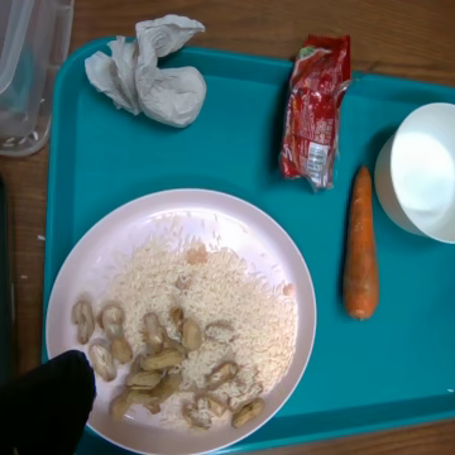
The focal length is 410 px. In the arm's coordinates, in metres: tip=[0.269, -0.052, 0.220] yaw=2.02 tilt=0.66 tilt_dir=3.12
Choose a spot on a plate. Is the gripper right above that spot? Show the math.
Plate: at (181, 317)
Going straight down, the gripper lands at: (188, 307)
Error right in the picture ≈ -0.004 m
Error up in the picture ≈ -0.007 m
Picture right, in the arm's axes = (cos(yaw), sin(yaw)) = (cos(2.02), sin(2.02)) = (-0.434, 0.901)
Picture up, in the arm's axes = (-sin(yaw), cos(yaw)) = (-0.901, -0.434)
Move = error right × picture right + error up × picture up = -0.004 × (-0.434, 0.901) + (-0.007) × (-0.901, -0.434) = (0.008, -0.001) m
Goal = tip + move = (0.269, -0.052) + (0.008, -0.001) = (0.277, -0.053) m
Length of the move = √(0.008² + (-0.001)²) = 0.008 m
Lined up (within 0.02 m)? 0.008 < 0.02, so yes
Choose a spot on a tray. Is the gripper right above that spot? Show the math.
Tray: at (415, 341)
Going straight down, the gripper lands at: (188, 307)
Error right in the picture ≈ 0.203 m
Error up in the picture ≈ -0.035 m
Picture right, in the arm's axes = (cos(yaw), sin(yaw)) = (cos(2.02), sin(2.02)) = (-0.434, 0.901)
Picture up, in the arm's axes = (-sin(yaw), cos(yaw)) = (-0.901, -0.434)
Move = error right × picture right + error up × picture up = 0.203 × (-0.434, 0.901) + (-0.035) × (-0.901, -0.434) = (-0.057, 0.198) m
Goal = tip + move = (0.269, -0.052) + (-0.057, 0.198) = (0.212, 0.146) m
Length of the move = √((-0.057)² + 0.198²) = 0.206 m
Lined up (within 0.02 m)? 0.206 ≥ 0.02, so no
